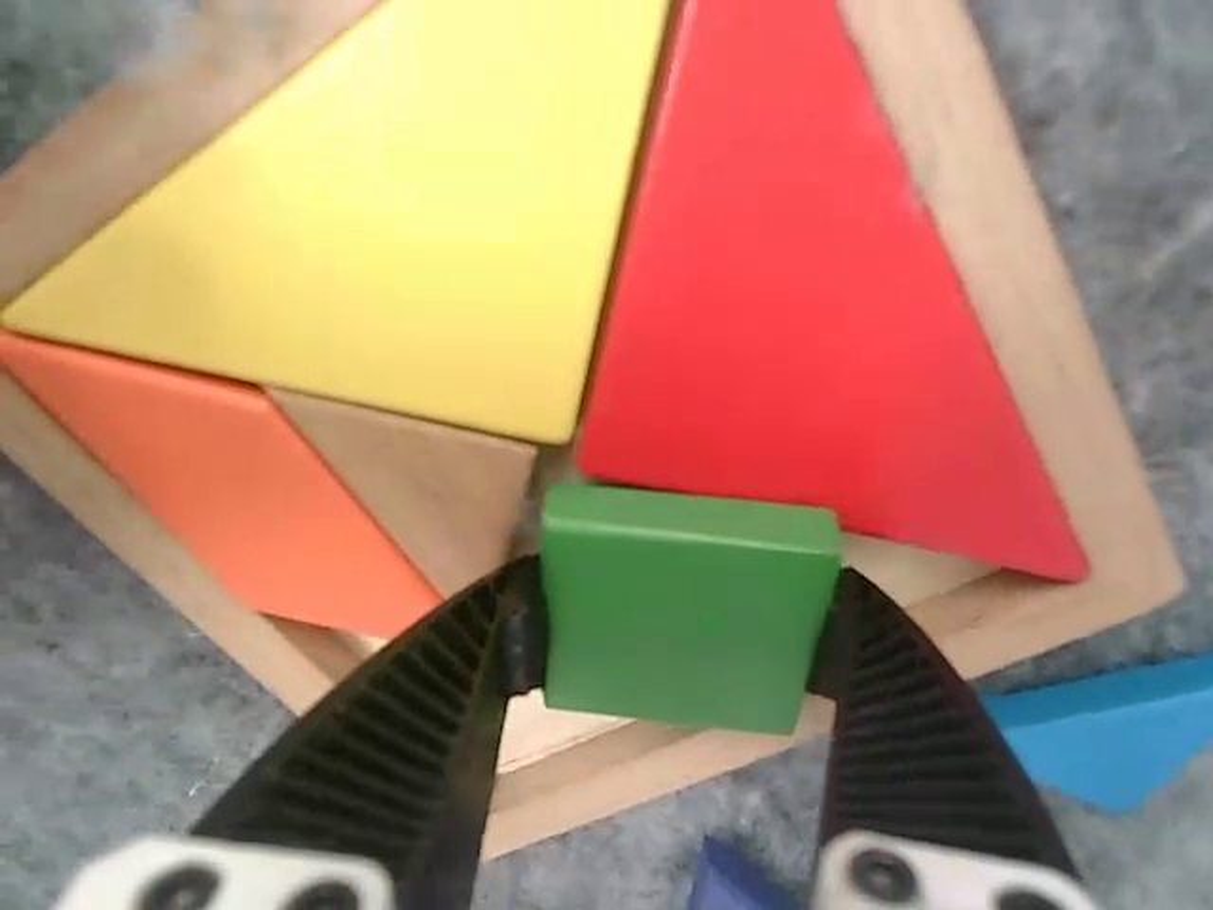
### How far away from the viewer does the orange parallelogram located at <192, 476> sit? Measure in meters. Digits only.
0.12

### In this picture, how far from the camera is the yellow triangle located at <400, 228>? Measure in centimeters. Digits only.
10

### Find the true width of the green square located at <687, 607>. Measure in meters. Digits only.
0.04

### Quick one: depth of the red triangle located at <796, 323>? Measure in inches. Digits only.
4

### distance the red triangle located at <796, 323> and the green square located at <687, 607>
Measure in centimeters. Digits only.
4

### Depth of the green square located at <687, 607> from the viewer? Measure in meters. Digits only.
0.11

